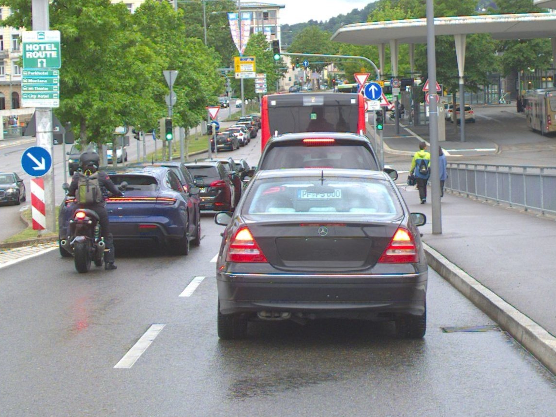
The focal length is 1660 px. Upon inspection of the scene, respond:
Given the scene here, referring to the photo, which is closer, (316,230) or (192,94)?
(316,230)

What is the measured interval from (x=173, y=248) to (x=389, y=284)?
1472 cm

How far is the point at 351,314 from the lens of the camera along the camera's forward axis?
12587mm

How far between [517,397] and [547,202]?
2425 centimetres

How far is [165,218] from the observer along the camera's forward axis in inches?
983

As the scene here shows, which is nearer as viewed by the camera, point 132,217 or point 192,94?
point 132,217

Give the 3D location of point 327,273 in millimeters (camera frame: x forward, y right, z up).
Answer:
(12599, 379, -492)

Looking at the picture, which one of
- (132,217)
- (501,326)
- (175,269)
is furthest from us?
(132,217)

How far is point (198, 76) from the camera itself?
72290 millimetres

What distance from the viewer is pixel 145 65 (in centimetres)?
5269

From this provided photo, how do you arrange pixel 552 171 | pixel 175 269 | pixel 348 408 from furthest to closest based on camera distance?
pixel 552 171, pixel 175 269, pixel 348 408

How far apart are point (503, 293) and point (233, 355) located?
442 centimetres

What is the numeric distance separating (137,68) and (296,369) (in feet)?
137

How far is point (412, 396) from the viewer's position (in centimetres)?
1049

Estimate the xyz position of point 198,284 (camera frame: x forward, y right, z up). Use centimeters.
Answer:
(1955, -93, -88)

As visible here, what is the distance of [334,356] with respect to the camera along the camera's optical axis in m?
12.5

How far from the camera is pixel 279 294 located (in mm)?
12596

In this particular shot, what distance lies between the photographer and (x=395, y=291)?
12.6m

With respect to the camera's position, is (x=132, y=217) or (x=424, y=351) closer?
(x=424, y=351)

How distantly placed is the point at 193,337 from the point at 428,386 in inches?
129

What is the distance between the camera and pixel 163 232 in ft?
81.9

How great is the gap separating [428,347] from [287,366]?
1508 mm

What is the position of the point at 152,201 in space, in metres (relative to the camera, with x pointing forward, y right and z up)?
(25.04, -1.89, 0.10)
